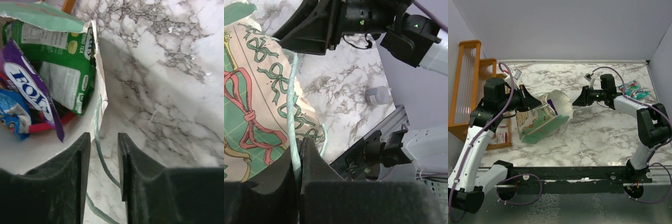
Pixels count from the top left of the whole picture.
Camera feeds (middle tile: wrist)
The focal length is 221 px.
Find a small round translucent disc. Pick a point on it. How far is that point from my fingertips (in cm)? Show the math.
Where the fingertips would meet: at (302, 142), depth: about 14.9 cm
Small round translucent disc: at (376, 95), depth: about 68.3 cm
Ahead = object depth - fingertip depth = 68.3 - 14.9 = 53.4 cm
Right of the fingertips: about 20.5 cm
Down from the fingertips: about -7.9 cm
Straight-line distance = sqrt(ahead^2 + right^2 + down^2) = sqrt(53.4^2 + 20.5^2 + (-7.9)^2) = 57.7 cm
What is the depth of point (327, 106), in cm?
59.1
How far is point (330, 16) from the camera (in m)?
0.33
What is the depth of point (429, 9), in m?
0.68
